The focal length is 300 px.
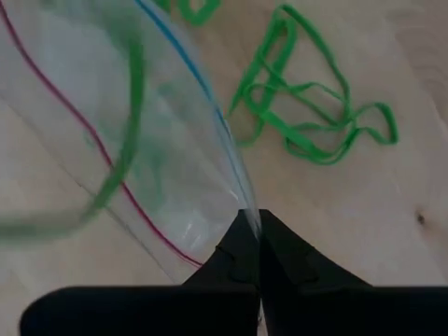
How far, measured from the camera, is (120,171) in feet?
0.664

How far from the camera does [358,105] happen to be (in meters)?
0.177

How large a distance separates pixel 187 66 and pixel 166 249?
0.394ft

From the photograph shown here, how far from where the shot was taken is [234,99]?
18.6 centimetres

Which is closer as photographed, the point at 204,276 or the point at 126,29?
the point at 204,276

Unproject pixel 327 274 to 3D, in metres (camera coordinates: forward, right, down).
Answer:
(0.061, 0.021, 0.022)

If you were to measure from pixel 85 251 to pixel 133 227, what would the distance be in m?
0.042

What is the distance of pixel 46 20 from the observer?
0.196 metres

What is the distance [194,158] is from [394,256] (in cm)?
14.0

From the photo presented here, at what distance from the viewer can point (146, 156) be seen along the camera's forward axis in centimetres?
19.7

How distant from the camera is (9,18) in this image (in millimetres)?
200

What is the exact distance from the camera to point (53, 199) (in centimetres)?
21.4

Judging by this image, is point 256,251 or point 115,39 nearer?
point 256,251

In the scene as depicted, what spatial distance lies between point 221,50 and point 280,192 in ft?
0.311

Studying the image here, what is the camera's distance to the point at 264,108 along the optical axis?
18.2 cm

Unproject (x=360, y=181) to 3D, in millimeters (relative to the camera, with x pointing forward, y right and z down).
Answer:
(182, 84, 8)

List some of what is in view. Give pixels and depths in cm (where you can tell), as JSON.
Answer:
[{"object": "clear bag", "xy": [73, 122]}, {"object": "desk", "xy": [436, 140], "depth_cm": 17.3}]

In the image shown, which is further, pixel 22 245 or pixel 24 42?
pixel 22 245
